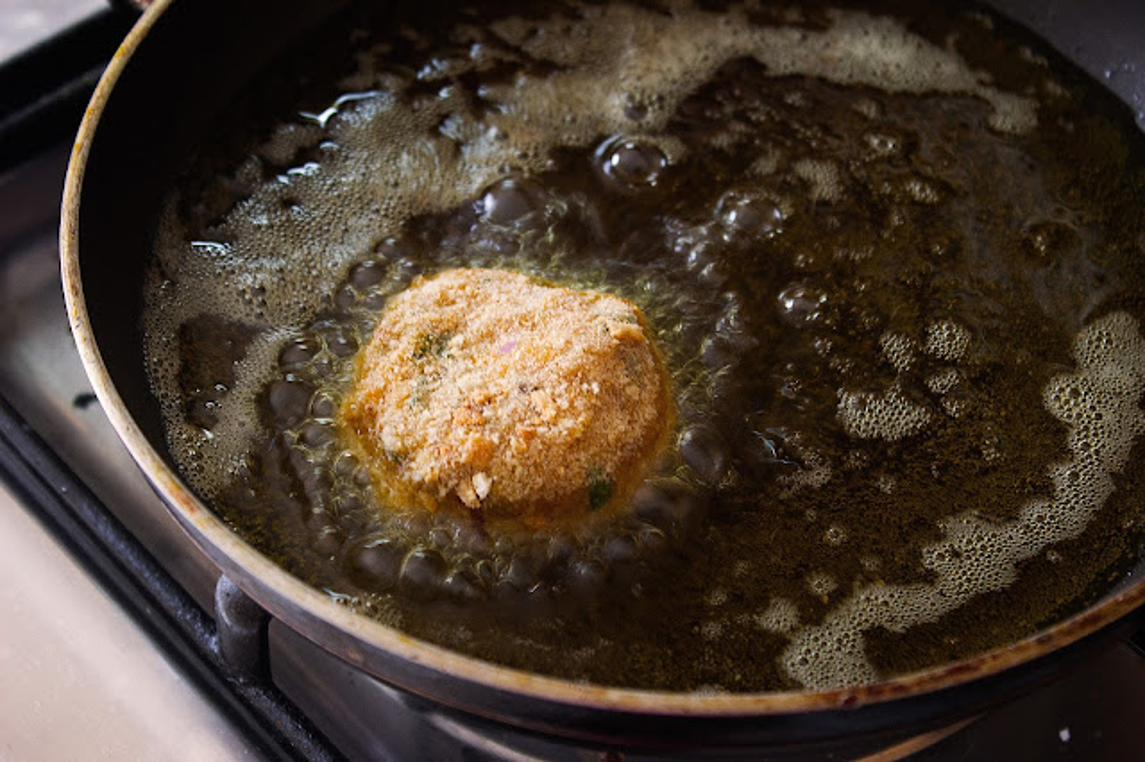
More than 4 inches wide: is that true of the breaded patty at (507, 397)?
Answer: no
Need depth of the breaded patty at (507, 397) from the camera. Answer in inches. Round it.
Answer: The breaded patty at (507, 397) is at a depth of 13 inches.
